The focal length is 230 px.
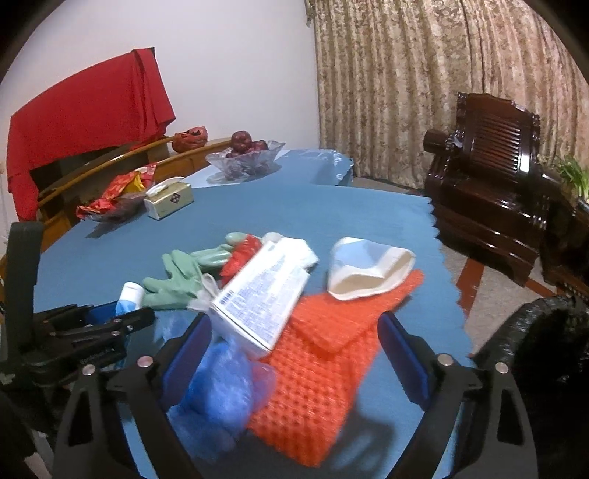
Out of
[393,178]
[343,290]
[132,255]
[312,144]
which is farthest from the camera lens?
[312,144]

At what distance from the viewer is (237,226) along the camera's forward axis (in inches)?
16.09

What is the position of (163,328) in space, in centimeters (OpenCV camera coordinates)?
(-15.2, 9.0, 22.0)

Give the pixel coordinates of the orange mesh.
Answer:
(320, 368)

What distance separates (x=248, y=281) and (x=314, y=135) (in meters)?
2.582

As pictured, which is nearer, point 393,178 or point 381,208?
point 381,208

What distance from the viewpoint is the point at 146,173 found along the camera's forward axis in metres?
0.599

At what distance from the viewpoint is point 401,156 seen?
1852 mm

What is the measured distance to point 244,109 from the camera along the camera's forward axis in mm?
1680

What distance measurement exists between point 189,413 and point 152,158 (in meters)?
1.478

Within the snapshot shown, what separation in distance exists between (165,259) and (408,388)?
1.068 feet

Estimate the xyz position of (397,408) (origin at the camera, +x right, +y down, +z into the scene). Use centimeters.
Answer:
(8.1, 12.4, 13.1)

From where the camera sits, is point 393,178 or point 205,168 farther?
point 393,178

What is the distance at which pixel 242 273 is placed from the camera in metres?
0.181

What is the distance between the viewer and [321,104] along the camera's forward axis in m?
2.193

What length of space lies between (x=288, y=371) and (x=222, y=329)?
6.1 centimetres

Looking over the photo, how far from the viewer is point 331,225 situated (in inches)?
14.71

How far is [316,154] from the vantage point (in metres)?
0.905
